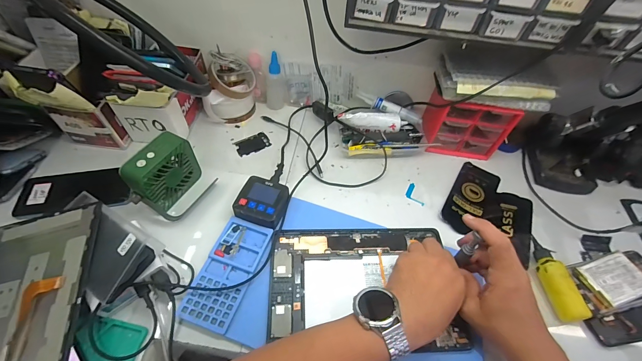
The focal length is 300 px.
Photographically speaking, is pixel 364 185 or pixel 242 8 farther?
pixel 242 8

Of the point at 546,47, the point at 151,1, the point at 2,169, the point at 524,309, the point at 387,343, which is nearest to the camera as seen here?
the point at 387,343

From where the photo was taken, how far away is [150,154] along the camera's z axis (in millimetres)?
418

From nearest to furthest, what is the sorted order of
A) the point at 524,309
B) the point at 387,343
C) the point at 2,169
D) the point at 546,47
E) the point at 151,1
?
1. the point at 387,343
2. the point at 524,309
3. the point at 546,47
4. the point at 2,169
5. the point at 151,1

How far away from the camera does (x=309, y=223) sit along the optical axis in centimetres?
45.9

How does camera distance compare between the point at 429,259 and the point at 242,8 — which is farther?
the point at 242,8

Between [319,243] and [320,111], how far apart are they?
0.269 metres

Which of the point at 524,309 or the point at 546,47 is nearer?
the point at 524,309

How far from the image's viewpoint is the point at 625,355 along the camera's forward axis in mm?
387

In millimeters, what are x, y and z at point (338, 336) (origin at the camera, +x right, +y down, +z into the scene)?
(17, 153, 290)

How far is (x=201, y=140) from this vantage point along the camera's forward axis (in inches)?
21.99

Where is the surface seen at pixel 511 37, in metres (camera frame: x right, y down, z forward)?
(0.241, -0.181, 0.374)

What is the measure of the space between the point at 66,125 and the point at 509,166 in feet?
2.621

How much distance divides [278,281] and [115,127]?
1.271ft

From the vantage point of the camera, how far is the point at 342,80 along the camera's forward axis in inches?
23.50

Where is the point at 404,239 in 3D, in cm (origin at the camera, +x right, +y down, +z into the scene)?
(12.9, 9.1, 45.5)

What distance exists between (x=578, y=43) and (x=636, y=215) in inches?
14.25

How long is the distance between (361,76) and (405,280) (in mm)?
406

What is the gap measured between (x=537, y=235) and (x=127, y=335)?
0.595 metres

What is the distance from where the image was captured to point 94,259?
0.368 metres

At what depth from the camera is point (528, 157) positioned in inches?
22.99

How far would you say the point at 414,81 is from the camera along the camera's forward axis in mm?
581

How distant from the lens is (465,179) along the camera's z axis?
54.7 centimetres
